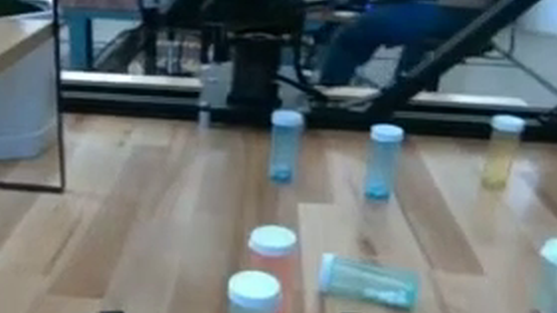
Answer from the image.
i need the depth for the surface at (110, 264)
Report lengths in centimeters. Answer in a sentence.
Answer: In this image, the depth of the surface at (110, 264) is roughly 44.5 cm.
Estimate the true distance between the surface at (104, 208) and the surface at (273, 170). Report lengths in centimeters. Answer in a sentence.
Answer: A string stretched from the surface at (104, 208) to the surface at (273, 170) would measure 16.7 cm.
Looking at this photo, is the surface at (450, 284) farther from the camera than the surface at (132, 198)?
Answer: no
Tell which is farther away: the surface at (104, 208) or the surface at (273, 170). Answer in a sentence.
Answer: For the surface at (104, 208) versus the surface at (273, 170), the deeper object is the surface at (273, 170).
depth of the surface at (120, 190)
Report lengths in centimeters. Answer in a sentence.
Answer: The range from the camera to the surface at (120, 190) is 56.2 cm.
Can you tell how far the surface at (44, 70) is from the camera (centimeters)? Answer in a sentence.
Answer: The surface at (44, 70) is at a depth of 58.7 cm.
